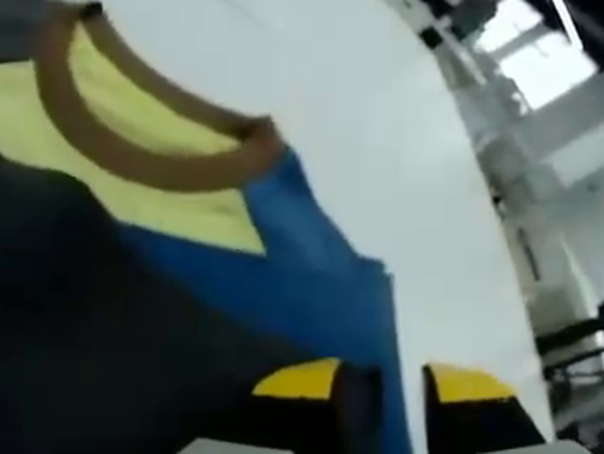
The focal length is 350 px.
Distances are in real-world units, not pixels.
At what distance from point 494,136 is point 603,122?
2.040m

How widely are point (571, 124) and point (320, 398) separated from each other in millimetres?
4258

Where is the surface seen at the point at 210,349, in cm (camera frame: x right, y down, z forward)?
(-3.4, 4.3, 11.8)

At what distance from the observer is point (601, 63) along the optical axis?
360.6cm

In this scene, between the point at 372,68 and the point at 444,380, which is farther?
the point at 372,68

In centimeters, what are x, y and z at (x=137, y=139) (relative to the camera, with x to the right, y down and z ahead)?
(-7.2, -3.5, 13.5)

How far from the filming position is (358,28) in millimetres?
449

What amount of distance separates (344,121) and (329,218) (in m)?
0.114

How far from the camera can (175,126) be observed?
0.501ft

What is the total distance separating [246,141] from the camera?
0.582 feet

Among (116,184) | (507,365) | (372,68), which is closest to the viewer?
(116,184)

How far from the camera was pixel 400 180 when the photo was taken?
0.302 metres

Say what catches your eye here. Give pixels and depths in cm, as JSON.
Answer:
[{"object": "brown collar", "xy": [119, 134], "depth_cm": 12.9}, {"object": "garment", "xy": [86, 274], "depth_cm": 9.7}]

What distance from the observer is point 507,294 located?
14.87 inches

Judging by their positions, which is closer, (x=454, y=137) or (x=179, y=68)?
(x=179, y=68)

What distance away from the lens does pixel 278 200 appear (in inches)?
6.97

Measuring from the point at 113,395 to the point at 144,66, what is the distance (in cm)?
14.4

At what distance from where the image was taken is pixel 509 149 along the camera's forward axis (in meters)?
2.828
